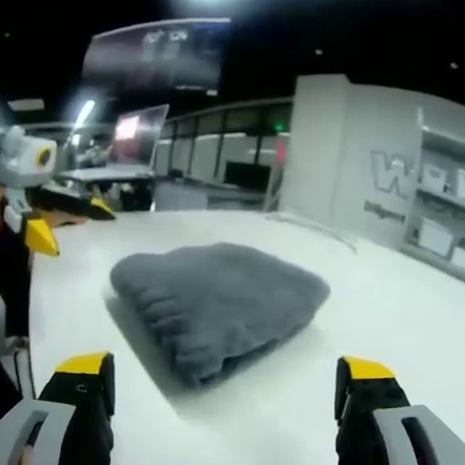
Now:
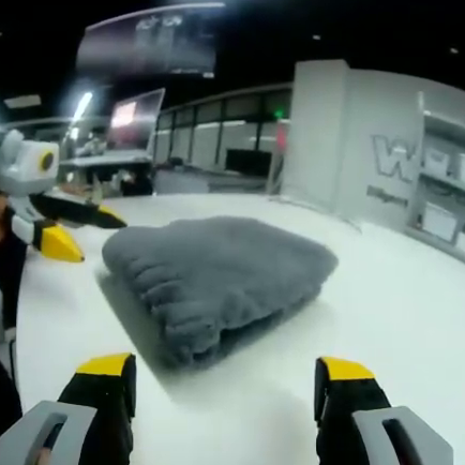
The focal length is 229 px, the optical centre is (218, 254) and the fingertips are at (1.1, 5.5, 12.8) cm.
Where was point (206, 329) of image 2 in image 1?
[211, 358]
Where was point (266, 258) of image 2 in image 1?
[263, 290]
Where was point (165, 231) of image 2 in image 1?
[169, 259]
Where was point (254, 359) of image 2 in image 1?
[252, 382]
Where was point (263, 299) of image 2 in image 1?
[260, 331]
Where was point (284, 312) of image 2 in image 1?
[280, 339]
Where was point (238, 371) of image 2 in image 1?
[238, 393]
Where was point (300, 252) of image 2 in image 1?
[295, 282]
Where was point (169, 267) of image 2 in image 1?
[177, 299]
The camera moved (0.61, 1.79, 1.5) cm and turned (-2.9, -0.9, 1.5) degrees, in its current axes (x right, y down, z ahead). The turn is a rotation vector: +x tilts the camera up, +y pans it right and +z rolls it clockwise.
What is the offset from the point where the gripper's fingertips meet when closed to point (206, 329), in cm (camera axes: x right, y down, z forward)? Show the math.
Same point in image 1: (211, 358)
Lens distortion: too large to triangulate
Estimated depth ≈ 12.2 cm
Right of the camera = (x - centre x) · depth / focal length = (206 - 218) · 12.2 / 229 = -0.6 cm
Down from the camera = (y - centre y) · depth / focal length = (329 - 254) · 12.2 / 229 = 4.0 cm
From the fingertips = (right, down, depth) - fingertips = (-0.6, 4.0, 12.2) - (1.1, 5.5, 12.8) = (-1.7, -1.5, -0.6) cm
Between the fingers? maybe
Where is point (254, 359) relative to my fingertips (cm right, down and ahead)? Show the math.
Same point in image 1: (252, 382)
Lens distortion: too large to triangulate
Estimated depth ≈ 15.6 cm
Right of the camera ≈ 2.6 cm
Down from the camera ≈ 7.8 cm
From the fingertips = (right, down, depth) - fingertips = (2.6, 7.8, 15.6) - (1.1, 5.5, 12.8) = (1.5, 2.3, 2.8) cm
Between the fingers? no
